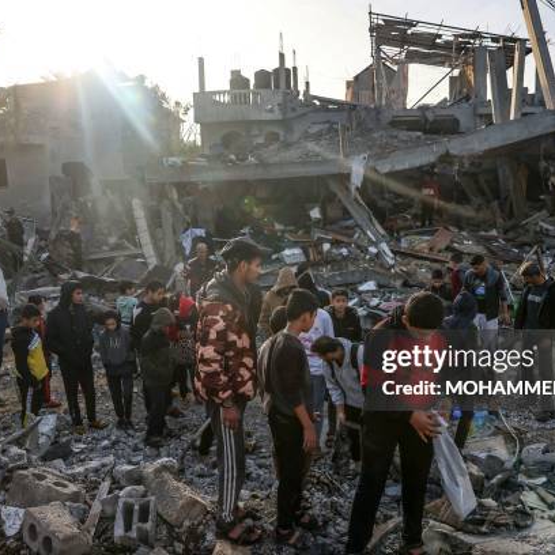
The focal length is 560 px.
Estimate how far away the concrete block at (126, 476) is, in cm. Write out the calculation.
Edges: (112, 475), (143, 475)
Real span: about 23.1 cm
Apparent span = 143 - 112 = 31 px
Distance = focal length * real span / apparent span = 560 * 23.1 / 31 = 417.3 cm
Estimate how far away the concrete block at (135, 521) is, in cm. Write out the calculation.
Edges: (134, 497), (134, 546)
Real span: about 31.4 cm
Apparent span = 546 - 497 = 49 px
Distance = focal length * real span / apparent span = 560 * 31.4 / 49 = 358.9 cm
